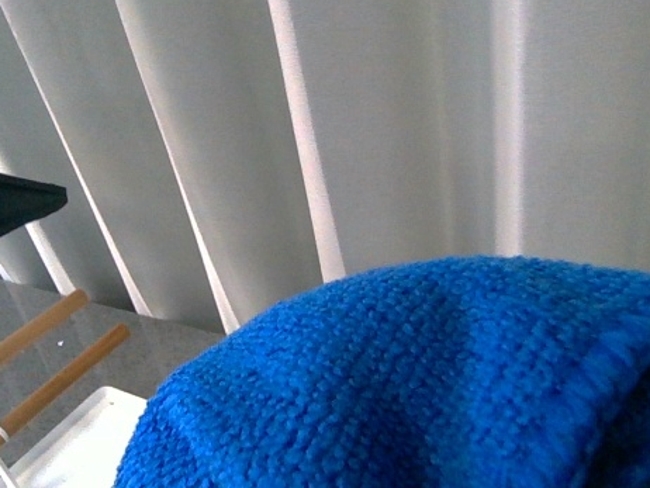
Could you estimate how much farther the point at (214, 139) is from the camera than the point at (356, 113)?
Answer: 87 millimeters
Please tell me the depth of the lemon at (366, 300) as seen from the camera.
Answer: not visible
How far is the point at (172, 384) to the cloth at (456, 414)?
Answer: 44 millimeters
